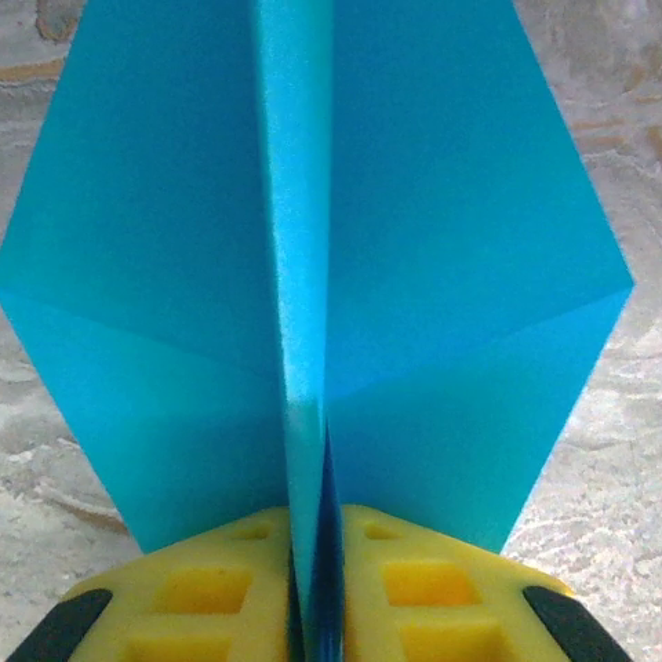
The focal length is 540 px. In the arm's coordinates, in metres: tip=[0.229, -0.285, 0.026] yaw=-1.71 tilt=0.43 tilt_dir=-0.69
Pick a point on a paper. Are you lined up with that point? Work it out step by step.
Paper: pixel (213, 219)
Where the gripper would land: (301, 508)
Gap right in the picture ≈ -0.017 m
Gap up in the picture ≈ 0.051 m
Picture right, in the arm's axes = (cos(yaw), sin(yaw)) = (cos(-1.71), sin(-1.71)) = (-0.139, -0.990)
Picture up, in the arm's axes = (-sin(yaw), cos(yaw)) = (0.990, -0.139)
Move = gap right * picture right + gap up * picture up = -0.017 * (-0.139, -0.990) + 0.051 * (0.990, -0.139) = (0.053, 0.010) m
New position = tip + move = (0.229, -0.285) + (0.053, 0.010) = (0.282, -0.275) m
Distance to move = sqrt(0.053^2 + 0.010^2) = 0.054 m
Lined up (within 0.02 m)? 0.054 >= 0.02, so no
